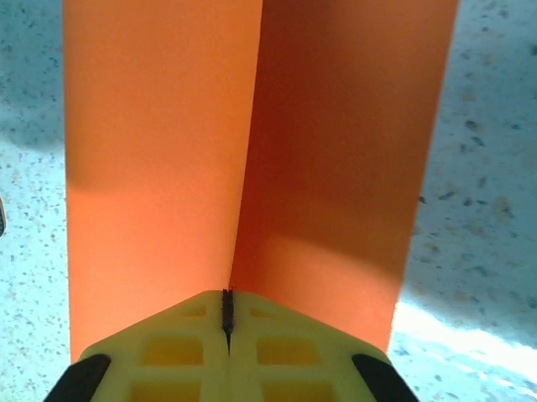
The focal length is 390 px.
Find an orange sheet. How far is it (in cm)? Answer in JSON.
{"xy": [161, 3], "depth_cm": 9.7}
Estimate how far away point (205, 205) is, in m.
0.11
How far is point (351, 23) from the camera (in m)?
0.10
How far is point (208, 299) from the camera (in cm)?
8.4
